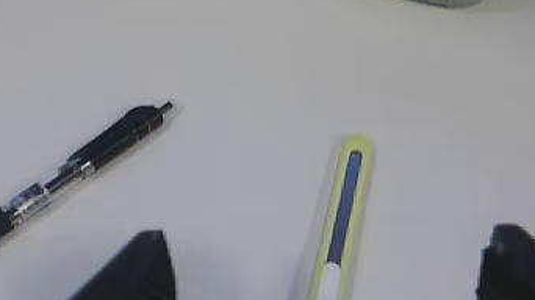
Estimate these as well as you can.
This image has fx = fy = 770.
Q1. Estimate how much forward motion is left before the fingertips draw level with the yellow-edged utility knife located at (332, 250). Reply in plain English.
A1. Roughly 19.3 cm.

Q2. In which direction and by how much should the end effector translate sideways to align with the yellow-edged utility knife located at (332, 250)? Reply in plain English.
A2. 0.7 cm to the right to line up with the yellow-edged utility knife located at (332, 250).

